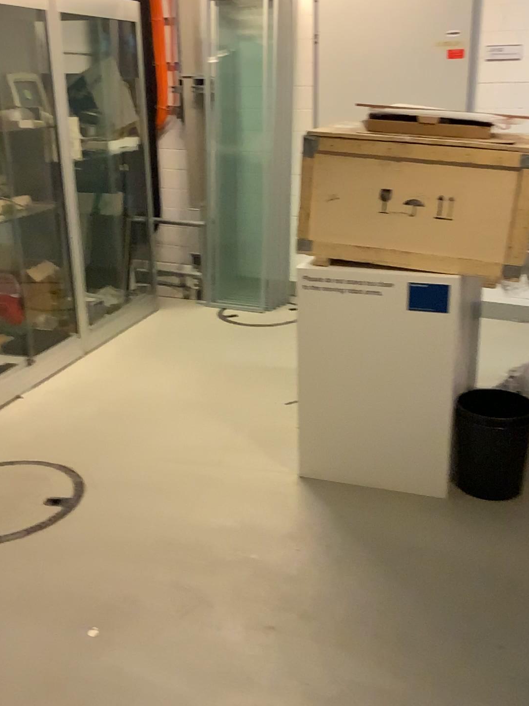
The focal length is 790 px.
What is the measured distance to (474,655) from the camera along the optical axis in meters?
2.19

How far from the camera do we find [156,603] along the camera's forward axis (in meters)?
2.45

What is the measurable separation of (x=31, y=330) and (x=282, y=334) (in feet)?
5.03

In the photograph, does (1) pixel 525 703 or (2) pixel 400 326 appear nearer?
(1) pixel 525 703

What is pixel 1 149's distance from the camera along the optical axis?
425cm

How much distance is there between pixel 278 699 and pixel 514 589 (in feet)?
2.82

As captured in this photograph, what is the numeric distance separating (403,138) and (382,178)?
0.52 ft

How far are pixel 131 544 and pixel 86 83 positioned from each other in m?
2.98

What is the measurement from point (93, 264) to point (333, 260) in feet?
8.14

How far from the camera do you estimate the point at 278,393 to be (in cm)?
403

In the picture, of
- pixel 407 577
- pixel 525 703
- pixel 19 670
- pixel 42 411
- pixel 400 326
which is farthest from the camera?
pixel 42 411

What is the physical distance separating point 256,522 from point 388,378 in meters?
0.72

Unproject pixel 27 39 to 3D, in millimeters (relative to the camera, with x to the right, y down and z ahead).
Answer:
(-1312, -1739, 4355)

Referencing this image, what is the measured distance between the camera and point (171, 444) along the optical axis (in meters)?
3.50

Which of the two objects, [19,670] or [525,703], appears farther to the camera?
[19,670]

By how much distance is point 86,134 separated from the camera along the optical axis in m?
4.66

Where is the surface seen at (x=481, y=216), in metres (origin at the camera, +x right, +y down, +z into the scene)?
(0.75, -0.47, 2.67)

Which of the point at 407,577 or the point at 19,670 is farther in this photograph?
the point at 407,577

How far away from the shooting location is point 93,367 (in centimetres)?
443

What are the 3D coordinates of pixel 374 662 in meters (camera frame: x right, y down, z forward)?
(0.30, 0.85, 2.17)

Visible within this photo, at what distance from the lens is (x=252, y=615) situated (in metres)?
2.38

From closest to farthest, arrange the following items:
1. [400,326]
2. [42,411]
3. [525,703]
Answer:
1. [525,703]
2. [400,326]
3. [42,411]

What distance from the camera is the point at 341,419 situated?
10.0 feet
